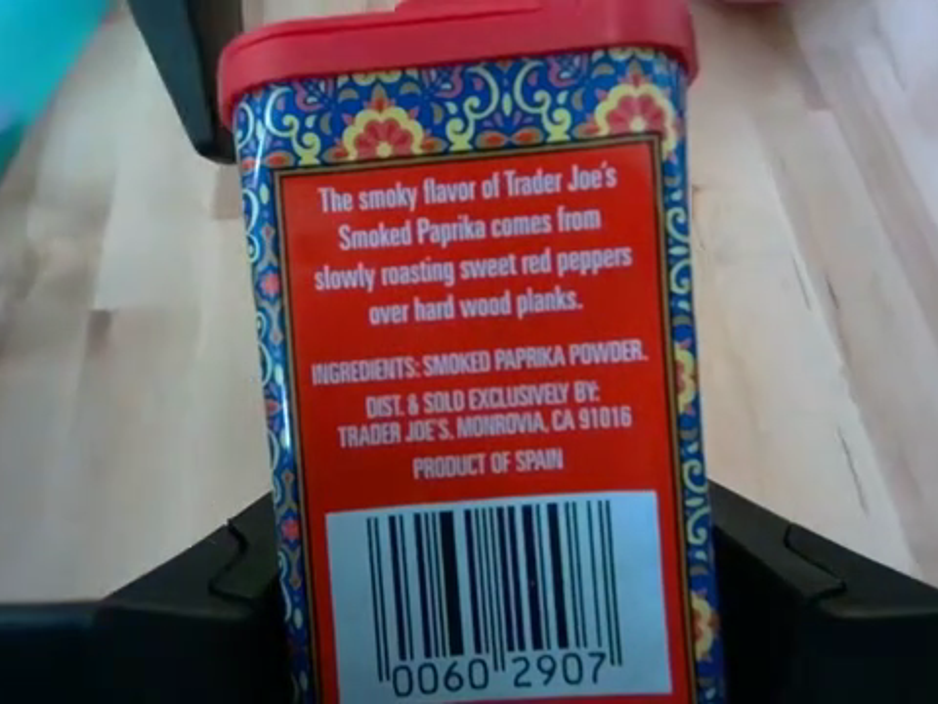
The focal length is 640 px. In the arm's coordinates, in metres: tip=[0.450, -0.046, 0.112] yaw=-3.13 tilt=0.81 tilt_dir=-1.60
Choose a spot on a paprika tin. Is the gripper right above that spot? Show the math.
Paprika tin: at (483, 333)
Going straight down, the gripper lands at: (490, 469)
Error right in the image ≈ -0.007 m
Error up in the image ≈ -0.003 m
Image right, in the arm's axes = (cos(yaw), sin(yaw)) = (cos(-3.13), sin(-3.13)) = (-1.000, -0.012)
Image up, in the arm's axes = (-sin(yaw), cos(yaw)) = (0.012, -1.000)
Move = error right * image right + error up * image up = -0.007 * (-1.000, -0.012) + (-0.003) * (0.012, -1.000) = (0.007, 0.003) m
New position = tip + move = (0.450, -0.046) + (0.007, 0.003) = (0.457, -0.043) m
Distance to move = sqrt(0.007^2 + 0.003^2) = 0.008 m
Lined up (within 0.02 m)? 0.008 < 0.02, so yes
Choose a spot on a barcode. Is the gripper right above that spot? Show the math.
Barcode: at (499, 597)
Going straight down, the gripper lands at: (490, 469)
Error right in the image ≈ -0.005 m
Error up in the image ≈ -0.025 m
Image right, in the arm's axes = (cos(yaw), sin(yaw)) = (cos(-3.13), sin(-3.13)) = (-1.000, -0.012)
Image up, in the arm's axes = (-sin(yaw), cos(yaw)) = (0.012, -1.000)
Move = error right * image right + error up * image up = -0.005 * (-1.000, -0.012) + (-0.025) * (0.012, -1.000) = (0.005, 0.025) m
New position = tip + move = (0.450, -0.046) + (0.005, 0.025) = (0.455, -0.021) m
Distance to move = sqrt(0.005^2 + 0.025^2) = 0.025 m
Lined up (within 0.02 m)? 0.025 >= 0.02, so no
